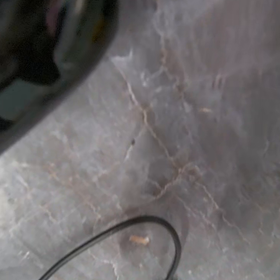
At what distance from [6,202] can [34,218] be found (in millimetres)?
11

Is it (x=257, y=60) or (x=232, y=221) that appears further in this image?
(x=232, y=221)

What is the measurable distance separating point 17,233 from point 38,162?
31mm

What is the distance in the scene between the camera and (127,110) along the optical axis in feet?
0.263

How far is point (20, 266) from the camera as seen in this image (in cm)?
10.2

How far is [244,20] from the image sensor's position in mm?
74

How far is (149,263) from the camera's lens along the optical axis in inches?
4.44

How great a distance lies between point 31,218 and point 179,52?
0.073 metres

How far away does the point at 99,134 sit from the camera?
0.082m

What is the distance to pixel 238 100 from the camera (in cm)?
8.4

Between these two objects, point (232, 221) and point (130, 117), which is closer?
point (130, 117)

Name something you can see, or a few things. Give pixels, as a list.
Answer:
- thin black cable [56, 268]

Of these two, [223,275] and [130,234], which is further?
[223,275]

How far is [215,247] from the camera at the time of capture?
11.5 cm

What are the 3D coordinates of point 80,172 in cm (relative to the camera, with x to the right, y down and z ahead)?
(-2.0, 1.1, 8.7)

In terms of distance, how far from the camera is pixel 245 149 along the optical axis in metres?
0.093

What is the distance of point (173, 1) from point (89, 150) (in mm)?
46

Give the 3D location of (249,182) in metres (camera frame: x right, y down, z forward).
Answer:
(0.044, 0.016, 0.100)
